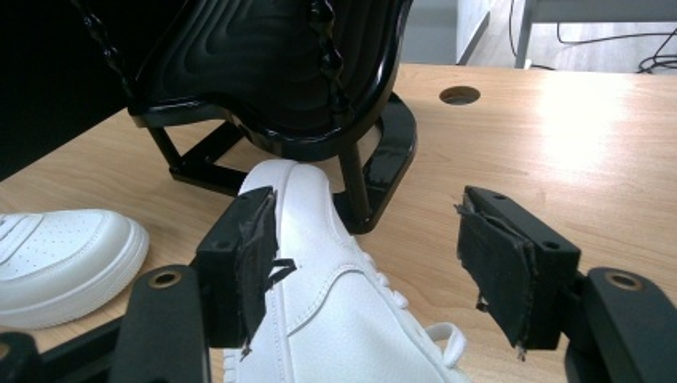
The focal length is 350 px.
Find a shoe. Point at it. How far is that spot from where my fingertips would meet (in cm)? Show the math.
Where the fingertips would meet: pixel (365, 211), depth ≈ 11.2 cm
Shoe: pixel (74, 251), depth ≈ 27.2 cm
Ahead = object depth − fingertip depth = 27.2 − 11.2 = 16.0 cm
Right of the fingertips ≈ -21.7 cm
Down from the fingertips ≈ 4.1 cm
Straight-line distance = √(ahead² + right² + down²) = √(16.0² + (-21.7)² + 4.1²) = 27.3 cm
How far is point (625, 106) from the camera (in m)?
0.36
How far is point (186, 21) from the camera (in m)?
0.38
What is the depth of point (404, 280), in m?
0.26
